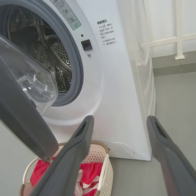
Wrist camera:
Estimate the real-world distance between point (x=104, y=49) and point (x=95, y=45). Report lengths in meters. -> ~0.029 meters
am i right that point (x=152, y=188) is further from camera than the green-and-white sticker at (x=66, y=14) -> yes
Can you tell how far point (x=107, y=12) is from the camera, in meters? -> ~0.253 meters
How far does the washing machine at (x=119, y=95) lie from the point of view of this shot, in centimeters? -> ~34.1 centimeters
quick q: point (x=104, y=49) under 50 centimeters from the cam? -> yes
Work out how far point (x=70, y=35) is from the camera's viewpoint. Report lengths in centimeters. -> ~32.3 centimeters
